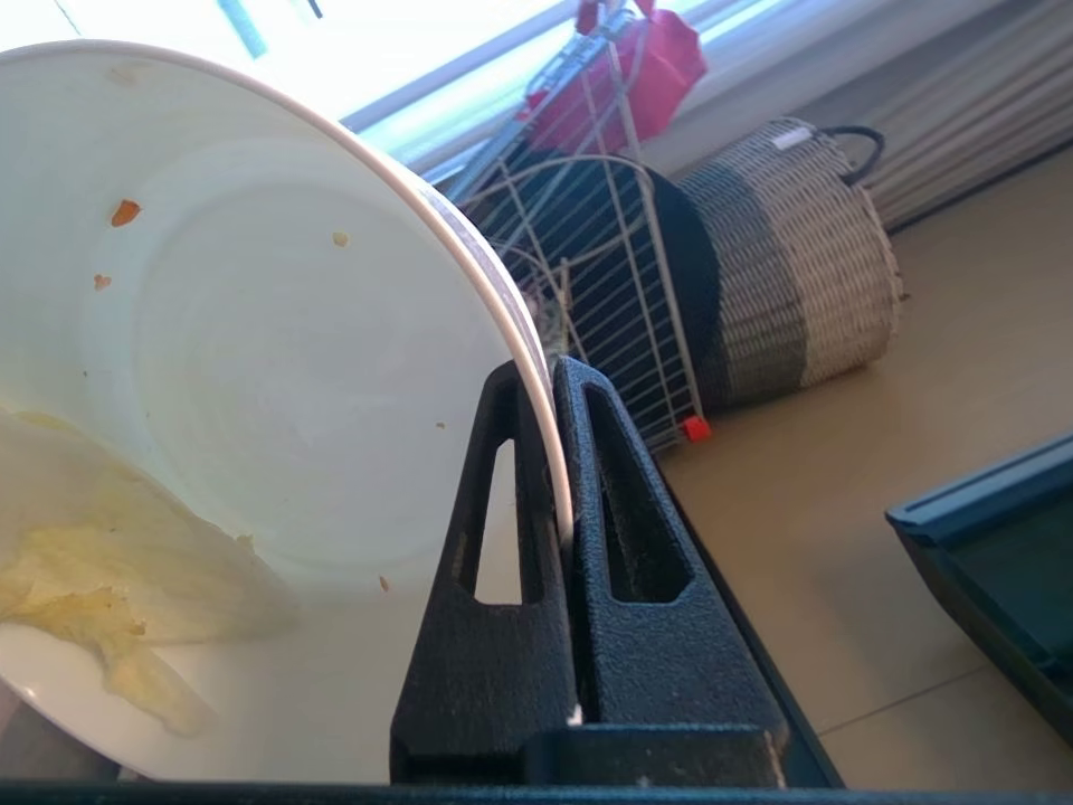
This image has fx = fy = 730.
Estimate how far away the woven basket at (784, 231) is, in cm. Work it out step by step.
Physical span ~ 41.0 cm
Edge pixels: (770, 123), (805, 387)
Apparent span = sqrt((805 - 770)**2 + (387 - 123)**2) = 266 px
Distance from the camera = focal length * physical span / apparent span = 730 * 41.0 / 266 = 112.5 cm
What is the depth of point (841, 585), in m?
0.86
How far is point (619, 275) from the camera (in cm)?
95.7
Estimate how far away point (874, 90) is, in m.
1.33
